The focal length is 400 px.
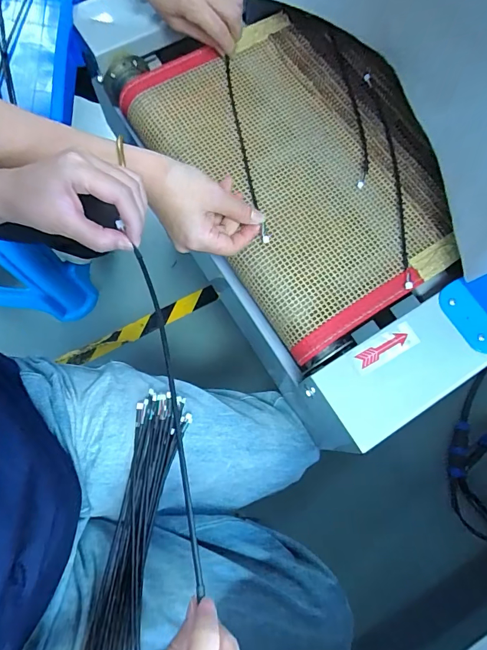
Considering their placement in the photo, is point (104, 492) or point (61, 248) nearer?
point (104, 492)

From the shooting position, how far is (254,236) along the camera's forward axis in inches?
16.89

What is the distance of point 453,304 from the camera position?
16.31 inches

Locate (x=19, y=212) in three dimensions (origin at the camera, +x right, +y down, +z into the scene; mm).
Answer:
(-163, -82, 292)

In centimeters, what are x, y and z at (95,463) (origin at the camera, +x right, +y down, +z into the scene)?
(-16.1, 15.1, 43.7)

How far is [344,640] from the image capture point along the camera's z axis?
39.0 cm

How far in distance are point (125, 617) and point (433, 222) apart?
0.511 meters

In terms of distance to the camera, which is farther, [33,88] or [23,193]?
[33,88]

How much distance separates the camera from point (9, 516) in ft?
0.929

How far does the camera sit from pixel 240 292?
0.472 m

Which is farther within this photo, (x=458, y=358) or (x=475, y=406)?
(x=475, y=406)

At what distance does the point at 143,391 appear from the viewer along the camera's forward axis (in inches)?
18.76

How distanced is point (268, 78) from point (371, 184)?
0.610 ft

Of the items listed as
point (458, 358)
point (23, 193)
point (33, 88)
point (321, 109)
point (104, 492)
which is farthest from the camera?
point (33, 88)

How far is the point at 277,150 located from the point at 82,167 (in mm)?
267

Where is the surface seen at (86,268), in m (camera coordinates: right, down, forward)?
(-0.361, -0.130, 0.928)

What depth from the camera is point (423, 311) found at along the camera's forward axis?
0.413 meters

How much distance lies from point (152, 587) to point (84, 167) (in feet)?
1.288

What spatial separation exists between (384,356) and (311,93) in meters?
0.332

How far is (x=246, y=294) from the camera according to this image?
1.535ft

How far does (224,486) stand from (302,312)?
236mm

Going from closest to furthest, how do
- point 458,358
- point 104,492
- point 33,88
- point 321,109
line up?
point 458,358 < point 104,492 < point 321,109 < point 33,88

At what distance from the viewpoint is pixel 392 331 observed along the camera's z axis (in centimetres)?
40.4
